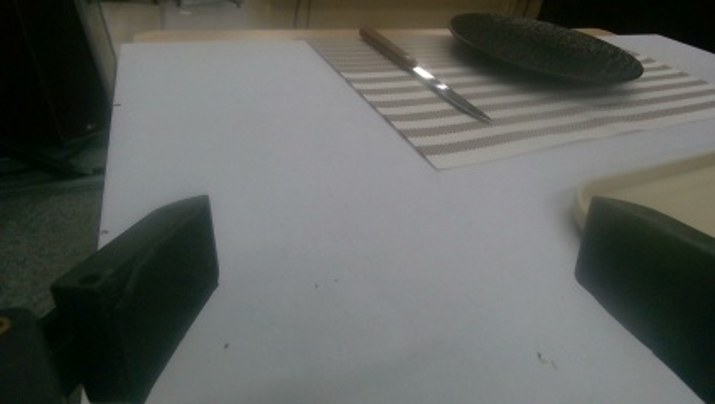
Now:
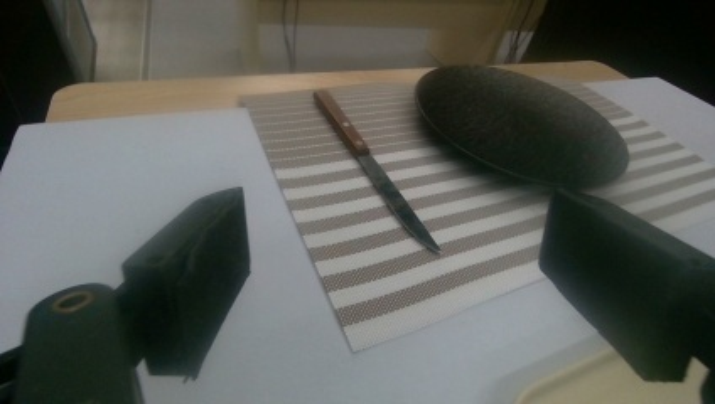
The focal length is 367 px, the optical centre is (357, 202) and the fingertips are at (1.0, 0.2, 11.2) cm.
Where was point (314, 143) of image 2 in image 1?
[368, 61]
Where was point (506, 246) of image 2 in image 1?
[546, 123]
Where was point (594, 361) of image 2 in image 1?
[645, 171]
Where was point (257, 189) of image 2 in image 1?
[328, 83]
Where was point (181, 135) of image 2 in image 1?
[255, 52]
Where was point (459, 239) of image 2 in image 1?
[505, 117]
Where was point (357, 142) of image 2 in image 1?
[407, 57]
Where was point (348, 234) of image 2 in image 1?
[413, 110]
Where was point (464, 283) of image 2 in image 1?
[516, 140]
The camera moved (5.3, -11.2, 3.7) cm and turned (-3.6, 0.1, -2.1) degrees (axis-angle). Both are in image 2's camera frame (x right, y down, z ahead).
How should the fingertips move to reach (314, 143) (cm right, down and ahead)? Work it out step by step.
Match in image 1: (368, 61)
Lens distortion: small
Without the rotation = (368, 61) rotated by (3.6, -0.1, 2.1) degrees = (373, 34)
Disparity in y = 34 - 143 = -109 px
Pixels from centre = 34 - 202 = -168 px
Depth = (focal length * move down - pixels from centre * move ahead) / disparity = (367 * (-11.2) - (-168) * 3.7) / (-109) = (-4110.4 - (-621.6)) / (-109) = -3488.8 / (-109) = 32.0 cm
Right of the camera = (x - centre x) * depth / focal length = (314 - 357) * 32.0 / 367 = -3.7 cm
Down from the camera = (y - centre y) * depth / focal length = (143 - 202) * 32.0 / 367 = -5.1 cm
From the fingertips = (right, down, depth) - fingertips = (-3.7, -5.1, 32.0) - (1.0, 0.2, 11.2) = (-4.7, -5.3, 20.8) cm
Would closing now pinch that exact spot? no
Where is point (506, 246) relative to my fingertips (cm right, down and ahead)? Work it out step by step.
Match in image 1: (546, 123)
Lens distortion: small
Without the rotation = (546, 123) rotated by (3.6, -0.1, 2.1) degrees = (551, 106)
Disparity in y = 106 - 246 = -140 px
Pixels from centre = 106 - 202 = -96 px
Depth = (focal length * move down - pixels from centre * move ahead) / disparity = (367 * (-11.2) - (-96) * 3.7) / (-140) = (-4110.4 - (-355.2)) / (-140) = -3755.2 / (-140) = 26.8 cm
Right of the camera = (x - centre x) * depth / focal length = (506 - 357) * 26.8 / 367 = 10.9 cm
Down from the camera = (y - centre y) * depth / focal length = (246 - 202) * 26.8 / 367 = 3.2 cm
From the fingertips = (right, down, depth) - fingertips = (10.9, 3.2, 26.8) - (1.0, 0.2, 11.2) = (9.9, 3.0, 15.6) cm
Would closing now pinch that exact spot? no
